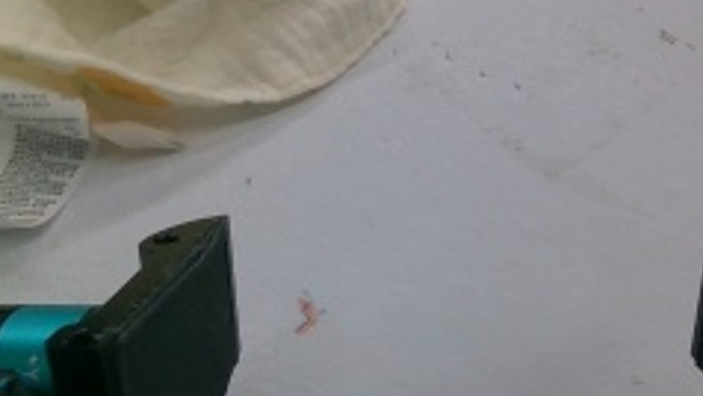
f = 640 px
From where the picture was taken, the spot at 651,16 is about 26.7 centimetres away.
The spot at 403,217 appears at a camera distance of 19.5 centimetres.
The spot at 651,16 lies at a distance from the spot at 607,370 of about 17.5 centimetres.
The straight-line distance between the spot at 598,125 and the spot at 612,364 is 9.5 centimetres.
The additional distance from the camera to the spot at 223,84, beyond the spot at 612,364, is 7.3 centimetres.
